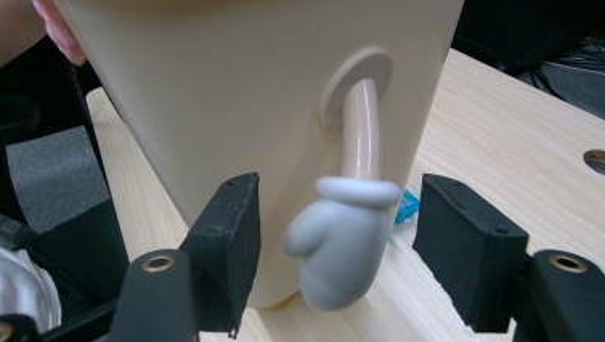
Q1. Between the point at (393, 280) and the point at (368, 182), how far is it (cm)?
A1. 23.0cm

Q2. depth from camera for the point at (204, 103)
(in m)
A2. 0.094m

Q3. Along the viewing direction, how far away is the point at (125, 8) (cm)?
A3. 7.4cm

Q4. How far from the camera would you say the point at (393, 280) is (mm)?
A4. 314mm

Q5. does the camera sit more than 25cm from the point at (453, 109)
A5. yes

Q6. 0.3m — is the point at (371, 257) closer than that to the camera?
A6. yes

